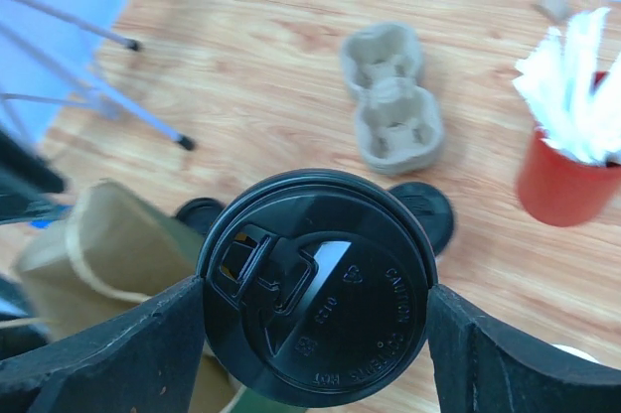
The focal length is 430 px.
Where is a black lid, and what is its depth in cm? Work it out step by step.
Pixel: (318, 272)
Endpoints: (301, 170), (336, 404)
Size in the image = sqrt((336 - 301)^2 + (404 - 170)^2) = 237 px
True size: about 8.1 cm
Depth = focal length * true size / size in the image = 430 * 8.1 / 237 = 14.7 cm
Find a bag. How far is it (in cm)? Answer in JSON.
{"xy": [113, 253], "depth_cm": 33.2}
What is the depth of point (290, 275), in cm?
14.1
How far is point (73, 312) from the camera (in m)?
0.329
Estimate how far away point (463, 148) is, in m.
0.576
